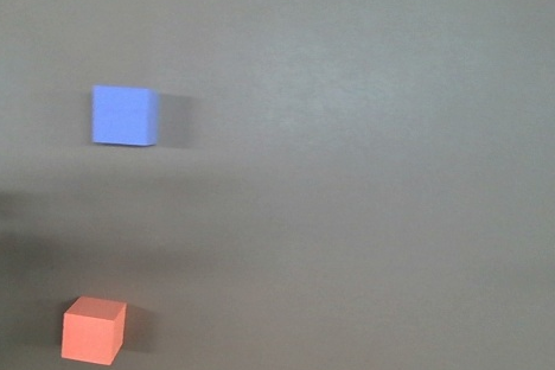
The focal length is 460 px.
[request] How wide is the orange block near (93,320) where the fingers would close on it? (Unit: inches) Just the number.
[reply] 2.9
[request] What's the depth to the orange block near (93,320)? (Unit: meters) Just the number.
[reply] 0.554
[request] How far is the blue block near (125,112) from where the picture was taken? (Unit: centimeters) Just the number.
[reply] 49.0
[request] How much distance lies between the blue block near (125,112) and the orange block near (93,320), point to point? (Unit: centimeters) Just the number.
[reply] 24.9
